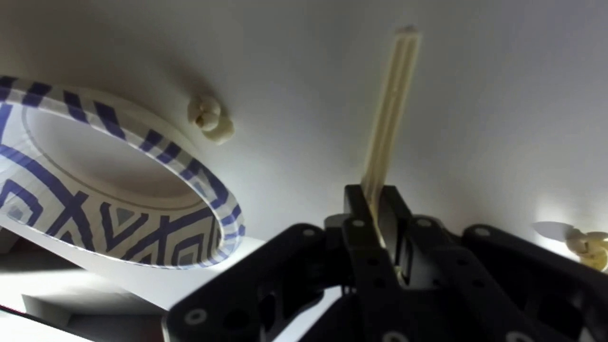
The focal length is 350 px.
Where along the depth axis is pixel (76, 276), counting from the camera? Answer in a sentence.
It's 52.3 inches away.
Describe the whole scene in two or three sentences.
A black gripper reaches up from the bottom of the view, with a long, thin, pale object between its jaws. On the left is a white bowl with blue geometric patterns, and small pale pieces that look like popcorn lie on the white surface near the bowl and at the right edge. The lighting is uneven, with dim areas at the top and bright patches at the lower left.
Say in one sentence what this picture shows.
A black gripper holds a pale, slender stick-like object above a white surface, near a blue-and-white patterned bowl.
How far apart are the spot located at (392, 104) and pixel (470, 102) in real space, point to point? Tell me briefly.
Looks like 1.2 inches.
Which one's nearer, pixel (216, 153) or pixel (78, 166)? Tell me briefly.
Going with pixel (216, 153).
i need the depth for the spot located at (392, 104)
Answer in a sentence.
It's roughly 5.3 inches from the lens.
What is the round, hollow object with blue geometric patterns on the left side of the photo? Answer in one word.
Bowl
